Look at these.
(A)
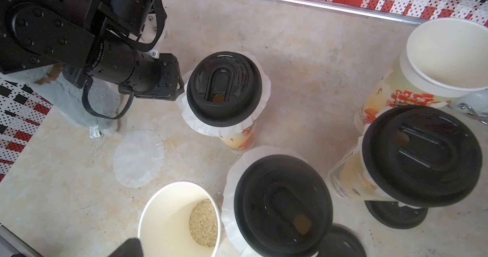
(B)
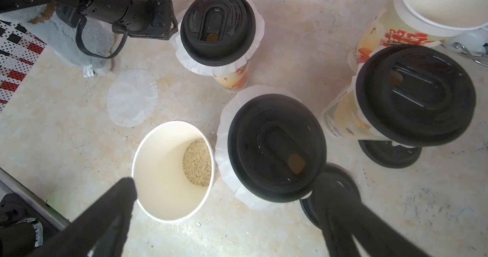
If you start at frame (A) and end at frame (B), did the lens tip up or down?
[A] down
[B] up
[A]
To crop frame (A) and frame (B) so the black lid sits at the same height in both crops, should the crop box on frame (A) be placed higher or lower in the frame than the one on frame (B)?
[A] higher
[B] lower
[B]
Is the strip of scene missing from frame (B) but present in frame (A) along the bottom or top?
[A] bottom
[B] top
[B]
